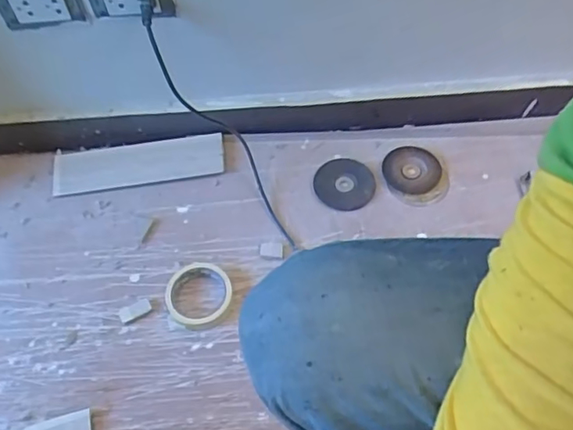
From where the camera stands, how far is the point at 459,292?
33.0 cm

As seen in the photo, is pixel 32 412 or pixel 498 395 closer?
pixel 498 395

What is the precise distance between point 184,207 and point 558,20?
66.6 cm

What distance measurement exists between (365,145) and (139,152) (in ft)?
1.298

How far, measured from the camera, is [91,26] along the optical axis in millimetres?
814

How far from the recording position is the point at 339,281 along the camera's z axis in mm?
324

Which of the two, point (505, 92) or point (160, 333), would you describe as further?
point (505, 92)

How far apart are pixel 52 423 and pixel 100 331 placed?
13.8 centimetres

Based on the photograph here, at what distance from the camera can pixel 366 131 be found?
100.0 centimetres

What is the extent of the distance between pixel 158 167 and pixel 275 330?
692mm

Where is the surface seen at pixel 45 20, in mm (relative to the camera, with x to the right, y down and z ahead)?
(-344, -278, 803)

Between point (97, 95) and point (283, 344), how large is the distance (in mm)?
751

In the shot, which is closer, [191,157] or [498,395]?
[498,395]

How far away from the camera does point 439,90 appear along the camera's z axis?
3.031 ft

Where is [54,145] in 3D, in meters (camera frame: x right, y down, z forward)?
(-0.424, -0.126, 1.026)

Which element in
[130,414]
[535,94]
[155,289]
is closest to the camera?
[130,414]

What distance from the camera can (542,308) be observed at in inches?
10.52

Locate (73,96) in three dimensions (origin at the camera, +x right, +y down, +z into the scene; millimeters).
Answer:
(-357, -198, 941)

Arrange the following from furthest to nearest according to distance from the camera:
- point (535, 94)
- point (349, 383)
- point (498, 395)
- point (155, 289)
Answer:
point (535, 94) > point (155, 289) > point (349, 383) > point (498, 395)

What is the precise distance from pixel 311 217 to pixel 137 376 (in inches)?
14.11

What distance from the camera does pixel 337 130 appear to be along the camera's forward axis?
997 mm

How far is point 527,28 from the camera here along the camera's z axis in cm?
87.1

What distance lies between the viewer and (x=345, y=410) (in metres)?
0.309
